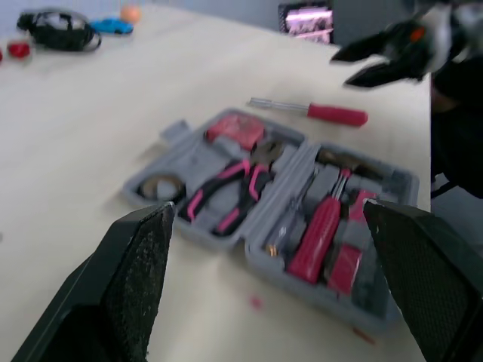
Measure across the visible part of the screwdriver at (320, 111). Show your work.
Real size ≈ 17.2 cm
Endpoints: (250, 101), (366, 119)
Size in the image = √((366 - 250)² + (119 - 101)²) = 117 px
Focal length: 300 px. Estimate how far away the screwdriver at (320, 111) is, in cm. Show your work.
Distance = focal length · real size / size in the image = 300 · 17.2 / 117 = 44.1 cm
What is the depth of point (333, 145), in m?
0.350
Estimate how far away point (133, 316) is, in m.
0.066
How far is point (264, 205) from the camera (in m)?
0.266
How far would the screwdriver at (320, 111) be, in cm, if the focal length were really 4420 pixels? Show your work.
Distance = focal length · real size / size in the image = 4420 · 17.2 / 117 = 649.8 cm
